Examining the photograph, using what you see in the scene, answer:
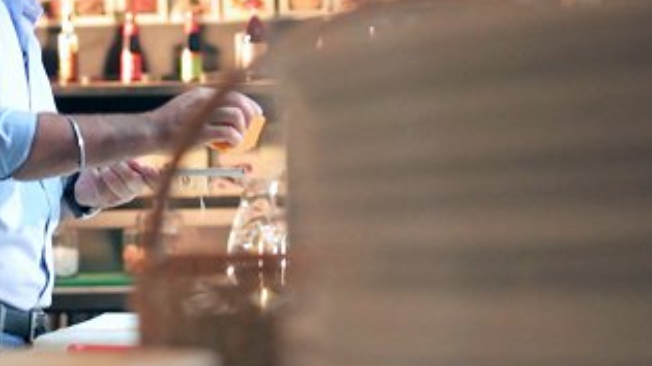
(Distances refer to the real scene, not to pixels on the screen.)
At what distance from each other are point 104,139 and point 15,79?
438mm

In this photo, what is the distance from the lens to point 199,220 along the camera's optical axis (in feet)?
22.3

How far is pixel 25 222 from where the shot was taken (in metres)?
2.91

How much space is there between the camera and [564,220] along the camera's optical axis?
1.80ft

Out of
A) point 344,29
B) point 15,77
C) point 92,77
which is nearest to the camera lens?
point 344,29

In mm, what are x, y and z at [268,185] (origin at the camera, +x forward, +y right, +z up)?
(2382, -84, -3)

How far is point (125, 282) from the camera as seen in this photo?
6.54 meters

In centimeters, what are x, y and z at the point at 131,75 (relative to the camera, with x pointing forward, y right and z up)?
(694, -82, 45)

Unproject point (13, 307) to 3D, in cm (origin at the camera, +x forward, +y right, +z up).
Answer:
(289, -55, -22)

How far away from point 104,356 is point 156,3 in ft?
21.2

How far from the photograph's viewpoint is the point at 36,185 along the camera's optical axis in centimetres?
296

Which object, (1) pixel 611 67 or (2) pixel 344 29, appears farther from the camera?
(2) pixel 344 29

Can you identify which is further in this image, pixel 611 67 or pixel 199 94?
pixel 199 94

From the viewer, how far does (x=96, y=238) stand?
273 inches

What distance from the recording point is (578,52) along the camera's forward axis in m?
0.55

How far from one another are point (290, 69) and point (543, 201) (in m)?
0.14

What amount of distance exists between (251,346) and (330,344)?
0.35 meters

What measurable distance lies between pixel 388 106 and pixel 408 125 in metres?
0.01

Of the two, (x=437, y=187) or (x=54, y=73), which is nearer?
(x=437, y=187)

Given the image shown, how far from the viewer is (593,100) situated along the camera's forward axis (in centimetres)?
55

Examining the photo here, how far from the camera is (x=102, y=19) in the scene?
7071 millimetres

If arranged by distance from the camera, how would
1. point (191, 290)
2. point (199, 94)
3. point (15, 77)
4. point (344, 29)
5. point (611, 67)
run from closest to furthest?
point (611, 67) < point (344, 29) < point (191, 290) < point (199, 94) < point (15, 77)

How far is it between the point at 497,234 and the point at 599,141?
46 millimetres
